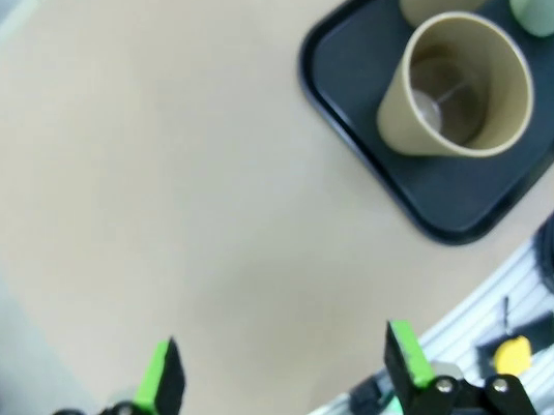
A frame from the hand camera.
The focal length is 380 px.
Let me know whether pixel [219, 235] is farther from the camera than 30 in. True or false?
false

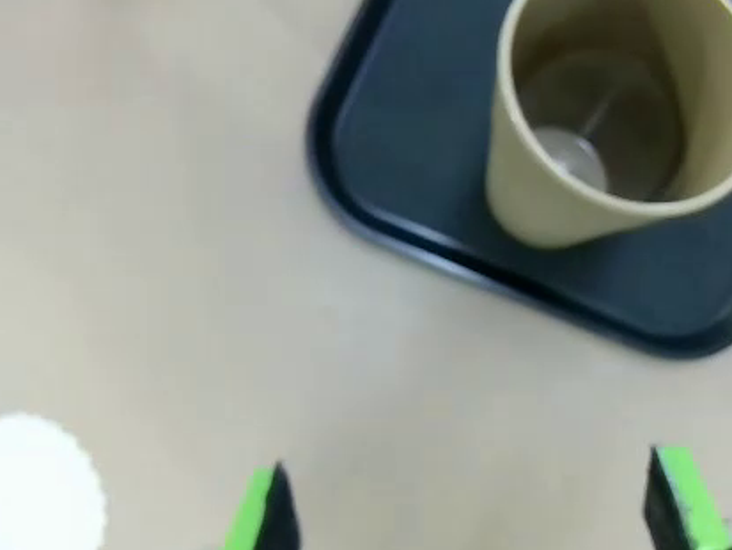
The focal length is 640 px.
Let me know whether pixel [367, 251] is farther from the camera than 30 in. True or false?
false

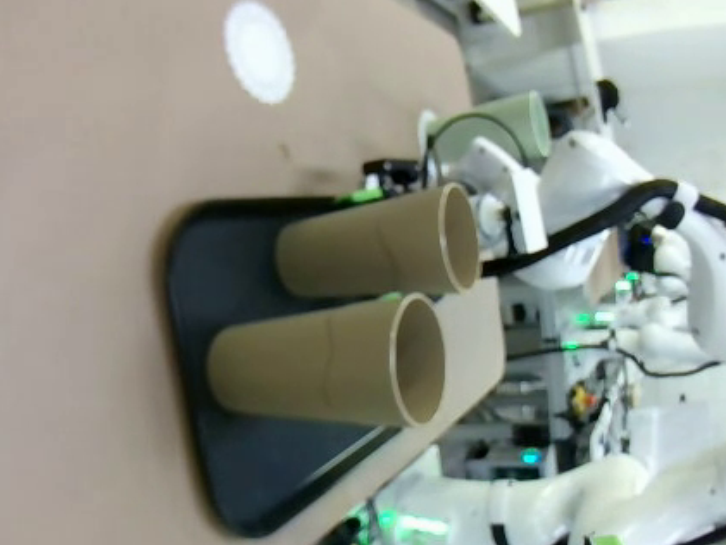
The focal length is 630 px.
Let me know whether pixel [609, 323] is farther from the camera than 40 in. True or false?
true

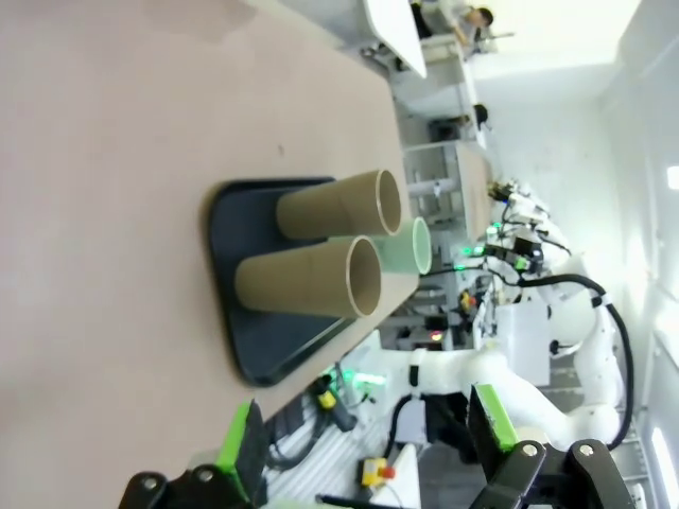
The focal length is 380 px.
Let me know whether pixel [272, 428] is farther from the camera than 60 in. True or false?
false

